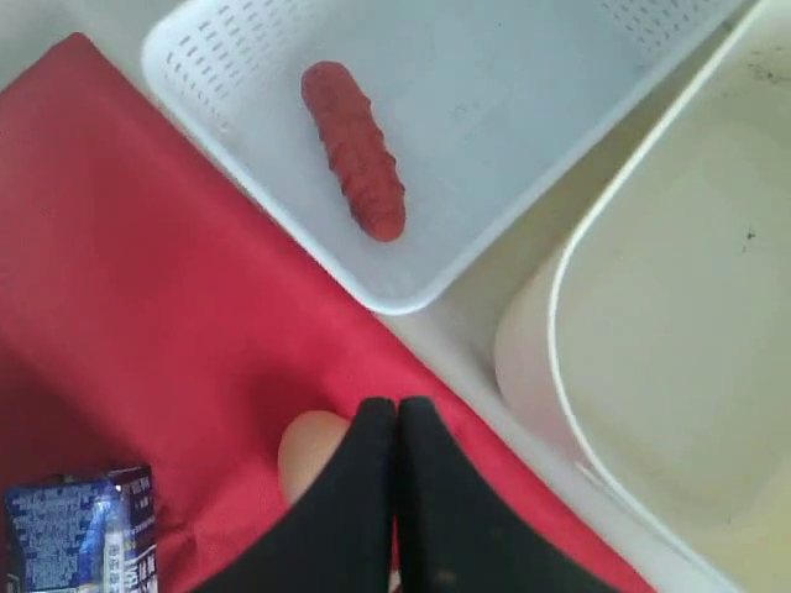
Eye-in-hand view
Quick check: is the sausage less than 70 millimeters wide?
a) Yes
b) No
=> a) Yes
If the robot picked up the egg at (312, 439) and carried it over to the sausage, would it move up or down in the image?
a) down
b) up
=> b) up
